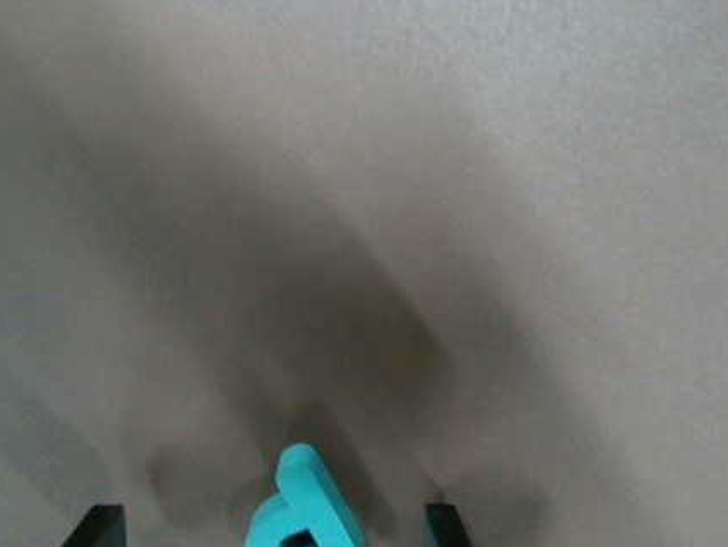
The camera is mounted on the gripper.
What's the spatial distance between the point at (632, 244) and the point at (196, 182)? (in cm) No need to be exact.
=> Roughly 9 centimeters in a straight line.
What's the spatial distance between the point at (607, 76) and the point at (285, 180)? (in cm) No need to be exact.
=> Roughly 6 centimeters in a straight line.
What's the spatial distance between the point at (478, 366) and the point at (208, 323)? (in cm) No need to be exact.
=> Roughly 6 centimeters in a straight line.
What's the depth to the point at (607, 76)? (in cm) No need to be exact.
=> 13 centimeters, roughly.
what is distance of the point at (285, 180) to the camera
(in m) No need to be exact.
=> Estimated at 0.13 meters.
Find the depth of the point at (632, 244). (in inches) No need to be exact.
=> About 5 inches from the camera.
